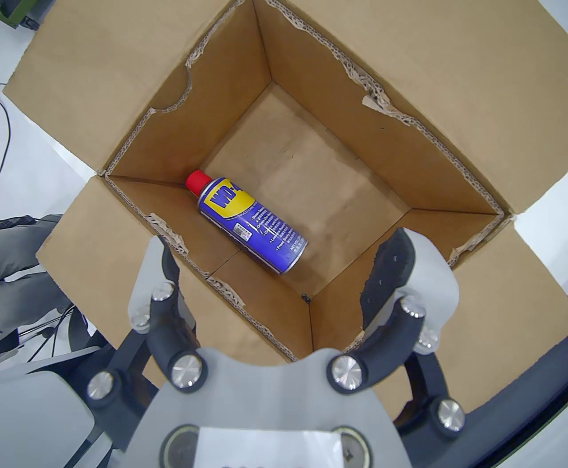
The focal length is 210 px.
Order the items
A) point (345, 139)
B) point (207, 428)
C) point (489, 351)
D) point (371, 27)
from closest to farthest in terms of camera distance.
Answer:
point (207, 428) < point (371, 27) < point (489, 351) < point (345, 139)

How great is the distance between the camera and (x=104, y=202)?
0.664ft

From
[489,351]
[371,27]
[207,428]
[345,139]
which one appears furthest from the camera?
[345,139]

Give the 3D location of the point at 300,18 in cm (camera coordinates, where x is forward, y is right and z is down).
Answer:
(16.7, 2.2, -17.4)

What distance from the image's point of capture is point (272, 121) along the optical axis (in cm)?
32.4

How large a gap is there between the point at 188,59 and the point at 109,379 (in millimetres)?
234

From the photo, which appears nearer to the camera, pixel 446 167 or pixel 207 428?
pixel 207 428

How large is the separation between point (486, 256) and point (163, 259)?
0.792 feet

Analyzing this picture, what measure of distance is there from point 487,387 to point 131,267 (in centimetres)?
36.3

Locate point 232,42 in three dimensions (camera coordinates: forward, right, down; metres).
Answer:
(0.203, -0.042, -0.183)

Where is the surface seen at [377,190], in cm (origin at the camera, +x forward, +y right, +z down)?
(31.8, 15.6, -5.4)

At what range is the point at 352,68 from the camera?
0.169 metres

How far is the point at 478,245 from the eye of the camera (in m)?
0.172

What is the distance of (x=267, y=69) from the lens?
282 mm

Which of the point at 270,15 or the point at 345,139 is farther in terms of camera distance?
the point at 345,139

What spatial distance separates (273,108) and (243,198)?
0.498 feet

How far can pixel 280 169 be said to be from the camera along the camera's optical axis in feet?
1.087

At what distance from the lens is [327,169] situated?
324mm

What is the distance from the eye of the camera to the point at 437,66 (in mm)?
147

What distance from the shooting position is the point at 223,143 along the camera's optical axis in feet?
1.104

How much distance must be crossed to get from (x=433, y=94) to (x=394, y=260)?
0.152m

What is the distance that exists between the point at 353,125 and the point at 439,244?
16.0cm

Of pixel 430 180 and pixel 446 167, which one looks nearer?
pixel 446 167
